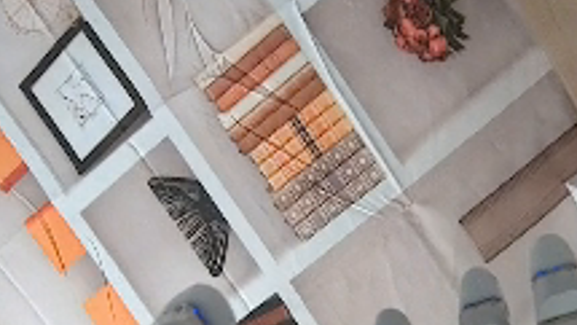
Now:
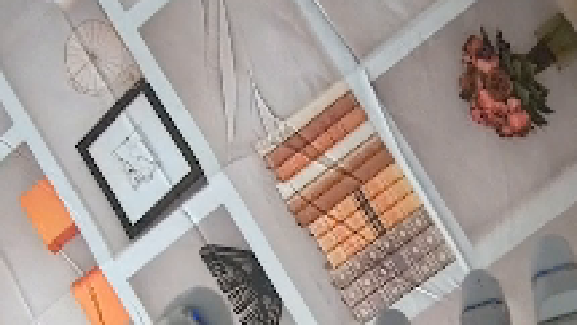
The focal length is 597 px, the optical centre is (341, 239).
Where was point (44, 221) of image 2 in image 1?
out of view
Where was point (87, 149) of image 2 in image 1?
[30, 88]
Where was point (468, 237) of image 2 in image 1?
[397, 157]
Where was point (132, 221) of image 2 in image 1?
[81, 157]
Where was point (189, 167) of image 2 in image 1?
[132, 103]
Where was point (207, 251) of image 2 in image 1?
[156, 181]
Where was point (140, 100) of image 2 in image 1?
[80, 39]
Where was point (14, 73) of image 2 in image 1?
out of view
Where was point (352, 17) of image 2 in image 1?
out of view
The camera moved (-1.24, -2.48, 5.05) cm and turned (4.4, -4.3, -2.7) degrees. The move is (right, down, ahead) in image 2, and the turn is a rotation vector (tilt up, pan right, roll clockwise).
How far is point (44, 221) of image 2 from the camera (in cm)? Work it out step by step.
Same point in image 1: out of view, so can't triangulate
Depth by eye ≈ 59.7 cm
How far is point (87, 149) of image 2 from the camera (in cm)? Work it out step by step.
Same point in image 1: (30, 88)
Lens distortion: small, but non-square pixels can throw off triangulation
Depth by eye ≈ 58.5 cm
